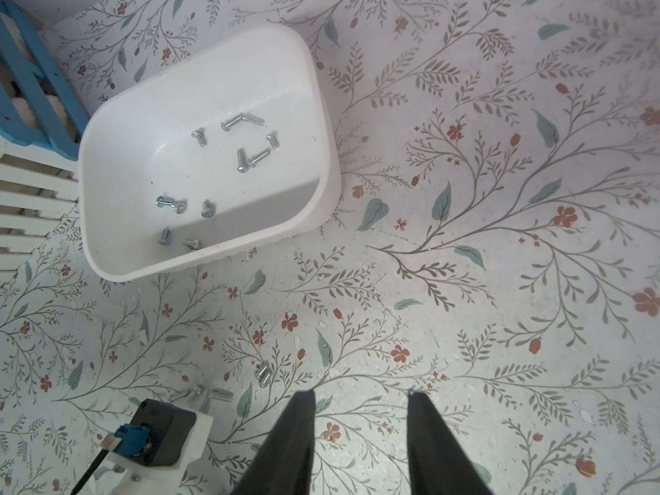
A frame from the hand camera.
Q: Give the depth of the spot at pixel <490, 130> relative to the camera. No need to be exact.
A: About 23 centimetres.
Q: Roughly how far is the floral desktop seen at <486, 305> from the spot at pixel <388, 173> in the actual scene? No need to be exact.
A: About 13 centimetres.
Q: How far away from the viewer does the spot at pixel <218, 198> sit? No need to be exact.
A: About 32 centimetres.
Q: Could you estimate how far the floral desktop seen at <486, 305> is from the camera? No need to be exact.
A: About 22 centimetres.
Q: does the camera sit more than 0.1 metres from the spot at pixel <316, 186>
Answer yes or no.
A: Yes.
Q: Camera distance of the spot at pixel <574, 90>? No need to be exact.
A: About 21 centimetres.
